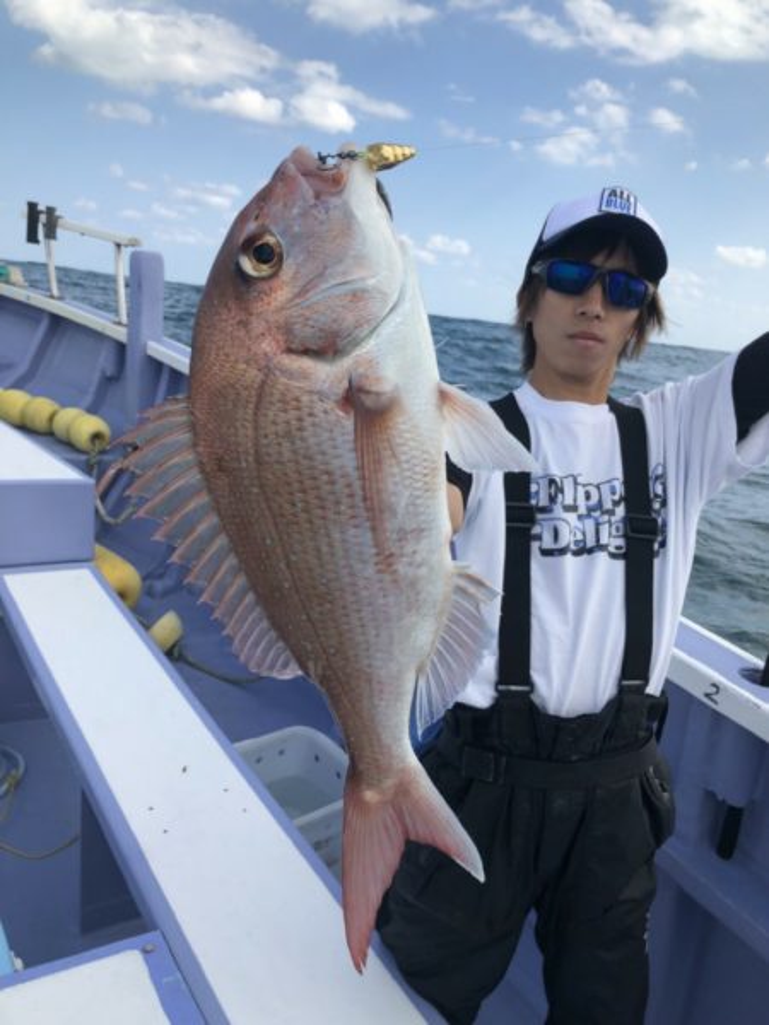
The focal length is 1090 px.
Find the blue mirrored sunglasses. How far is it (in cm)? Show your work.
Pixel: (592, 274)
Edge pixels: (532, 267), (651, 294)
Size in the image = √((651 − 532)² + (294 − 267)²) = 122 px
Actual size ≈ 13.2 cm
Depth = focal length × actual size ÷ size in the image = 1090 × 13.2 ÷ 122 = 117.9 cm
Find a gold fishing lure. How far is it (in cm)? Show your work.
Pixel: (375, 156)
Edge pixels: (318, 158), (416, 152)
Size in the image = √((416 − 318)² + (158 − 152)²) = 98 px
Actual size ≈ 8.2 cm
Depth = focal length × actual size ÷ size in the image = 1090 × 8.2 ÷ 98 = 91.2 cm
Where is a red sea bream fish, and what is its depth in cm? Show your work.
Pixel: (327, 489)
Edge pixels: (279, 168), (361, 967)
Size in the image = √((361 − 279)² + (967 − 168)²) = 803 px
Actual size ≈ 69.5 cm
Depth = focal length × actual size ÷ size in the image = 1090 × 69.5 ÷ 803 = 94.3 cm
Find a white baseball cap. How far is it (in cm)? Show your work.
Pixel: (607, 216)
Edge pixels: (547, 217), (660, 236)
Size in the image = √((660 − 547)² + (236 − 217)²) = 115 px
Actual size ≈ 12.5 cm
Depth = focal length × actual size ÷ size in the image = 1090 × 12.5 ÷ 115 = 118.5 cm
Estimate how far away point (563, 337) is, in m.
1.193
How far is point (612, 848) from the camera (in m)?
1.160
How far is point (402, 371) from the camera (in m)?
0.930
